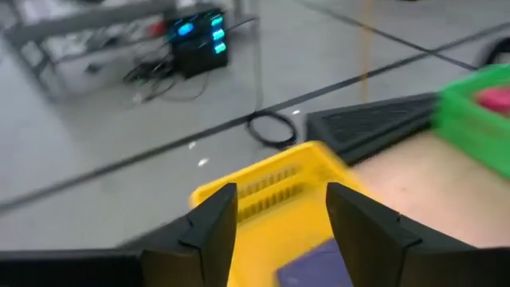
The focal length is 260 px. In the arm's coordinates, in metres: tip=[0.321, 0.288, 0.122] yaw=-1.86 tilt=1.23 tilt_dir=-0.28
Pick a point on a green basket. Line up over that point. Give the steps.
Green basket: pixel (472, 127)
Where the gripper would land: below the picture
Gap right in the picture ≈ 0.206 m
Gap up in the picture ≈ 0.142 m
Picture right, in the arm's axes = (cos(yaw), sin(yaw)) = (cos(-1.86), sin(-1.86)) = (-0.285, -0.958)
Picture up, in the arm's axes = (-sin(yaw), cos(yaw)) = (0.958, -0.285)
Move = gap right × picture right + gap up × picture up = 0.206 × (-0.285, -0.958) + 0.142 × (0.958, -0.285) = (0.077, -0.238) m
Goal = tip + move = (0.321, 0.288) + (0.077, -0.238) = (0.398, 0.050) m
Length of the move = √(0.077² + (-0.238)²) = 0.250 m
Lined up to begin with (within 0.02 m)? 0.250 ≥ 0.02, so no
